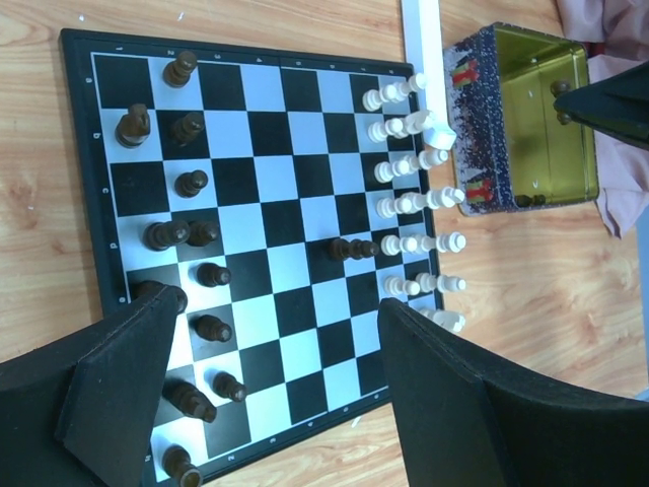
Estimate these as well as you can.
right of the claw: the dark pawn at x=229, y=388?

no

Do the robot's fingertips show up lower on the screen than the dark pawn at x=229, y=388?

No.

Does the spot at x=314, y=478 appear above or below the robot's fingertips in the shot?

Below.

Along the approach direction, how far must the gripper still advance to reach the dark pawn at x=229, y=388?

Approx. 2.3 cm.

